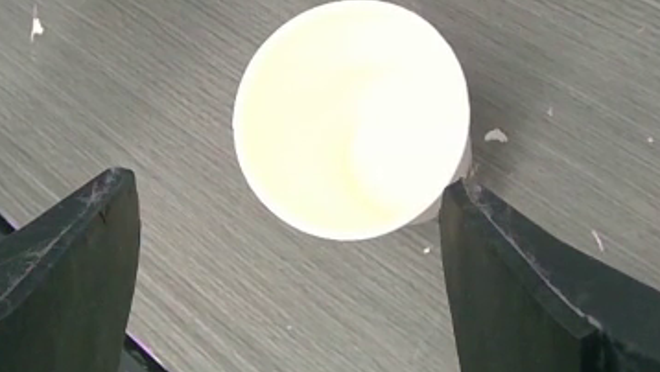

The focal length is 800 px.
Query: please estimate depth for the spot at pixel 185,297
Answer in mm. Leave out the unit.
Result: 420
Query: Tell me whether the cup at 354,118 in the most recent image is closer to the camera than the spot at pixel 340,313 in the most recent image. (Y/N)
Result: Y
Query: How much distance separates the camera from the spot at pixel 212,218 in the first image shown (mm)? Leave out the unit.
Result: 420
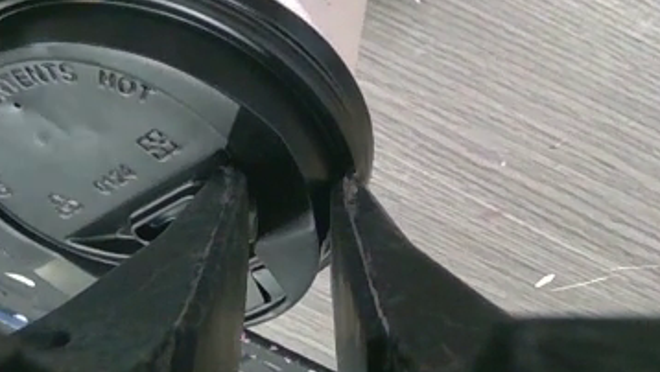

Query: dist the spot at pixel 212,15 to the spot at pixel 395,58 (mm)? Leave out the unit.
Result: 136
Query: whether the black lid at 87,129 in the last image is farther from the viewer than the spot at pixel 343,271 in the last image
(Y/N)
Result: Y
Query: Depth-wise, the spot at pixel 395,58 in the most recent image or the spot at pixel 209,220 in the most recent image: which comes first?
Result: spot at pixel 209,220 in the most recent image
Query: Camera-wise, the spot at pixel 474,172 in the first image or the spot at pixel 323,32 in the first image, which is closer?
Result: spot at pixel 323,32 in the first image
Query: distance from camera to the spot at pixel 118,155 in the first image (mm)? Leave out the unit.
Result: 442
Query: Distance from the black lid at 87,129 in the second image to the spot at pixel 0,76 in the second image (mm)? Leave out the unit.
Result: 18
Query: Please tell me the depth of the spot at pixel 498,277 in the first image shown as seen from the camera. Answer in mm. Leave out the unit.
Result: 109
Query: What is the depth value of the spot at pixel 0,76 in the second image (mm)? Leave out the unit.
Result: 137
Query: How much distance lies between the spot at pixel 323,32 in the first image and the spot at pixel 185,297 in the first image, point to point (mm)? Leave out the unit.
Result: 182
